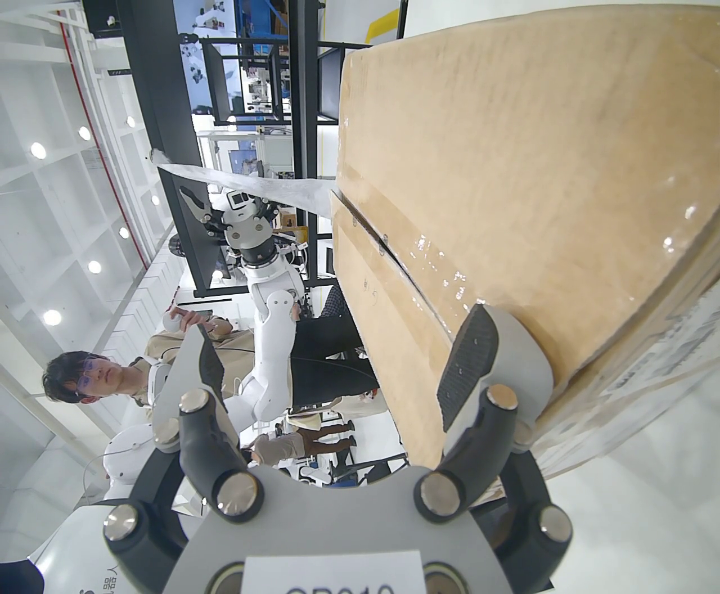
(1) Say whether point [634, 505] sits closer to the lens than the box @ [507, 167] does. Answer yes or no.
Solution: No
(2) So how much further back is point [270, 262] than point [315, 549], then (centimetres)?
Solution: About 42.9 centimetres
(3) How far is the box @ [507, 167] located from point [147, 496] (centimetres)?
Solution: About 13.7 centimetres
